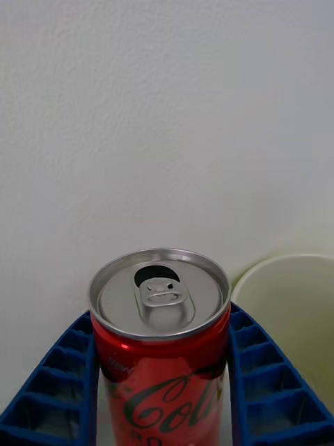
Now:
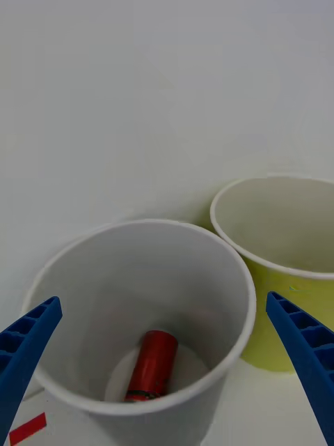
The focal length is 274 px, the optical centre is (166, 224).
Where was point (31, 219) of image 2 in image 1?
out of view
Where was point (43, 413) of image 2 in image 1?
out of view
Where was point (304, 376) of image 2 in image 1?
on the gripper
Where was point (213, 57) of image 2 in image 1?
[235, 131]
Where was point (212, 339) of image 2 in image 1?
out of view
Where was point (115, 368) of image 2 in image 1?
out of view
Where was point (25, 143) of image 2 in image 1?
out of view
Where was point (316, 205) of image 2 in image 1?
out of view
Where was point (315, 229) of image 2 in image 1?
out of view
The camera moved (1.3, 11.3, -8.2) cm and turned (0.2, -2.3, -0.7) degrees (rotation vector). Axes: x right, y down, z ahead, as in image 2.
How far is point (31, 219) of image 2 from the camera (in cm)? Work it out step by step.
Match in image 1: out of view, so can't triangulate
Estimated depth ≈ 28.0 cm
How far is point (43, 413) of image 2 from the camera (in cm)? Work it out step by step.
Match in image 1: out of view, so can't triangulate
Estimated depth ≈ 37.4 cm
